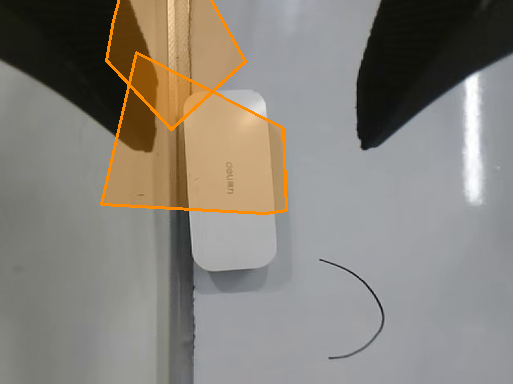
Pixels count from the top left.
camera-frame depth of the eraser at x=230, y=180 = 27.0 cm.
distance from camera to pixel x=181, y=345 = 28.9 cm.
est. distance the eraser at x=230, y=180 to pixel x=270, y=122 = 6.8 cm.
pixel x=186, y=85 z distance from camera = 30.6 cm.
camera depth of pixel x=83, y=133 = 30.8 cm.
